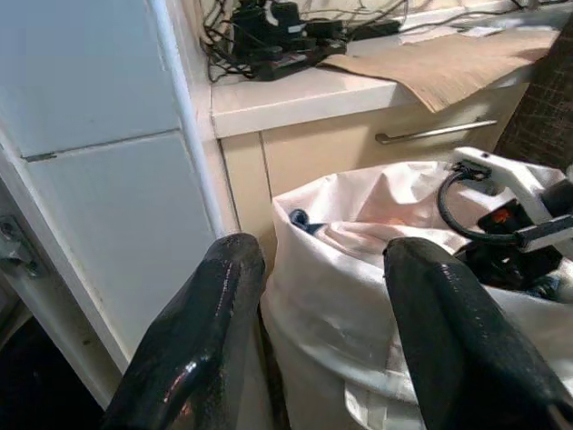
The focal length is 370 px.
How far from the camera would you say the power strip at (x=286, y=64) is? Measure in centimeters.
65.0 centimeters.
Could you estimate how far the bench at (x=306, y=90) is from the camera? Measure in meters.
The depth is 0.554 meters.
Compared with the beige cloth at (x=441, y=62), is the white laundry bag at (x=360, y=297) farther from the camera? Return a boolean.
False
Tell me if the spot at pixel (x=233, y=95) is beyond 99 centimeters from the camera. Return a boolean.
False
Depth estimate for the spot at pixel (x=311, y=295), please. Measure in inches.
About 13.0 inches from the camera.
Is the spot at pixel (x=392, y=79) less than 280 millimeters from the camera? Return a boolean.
False
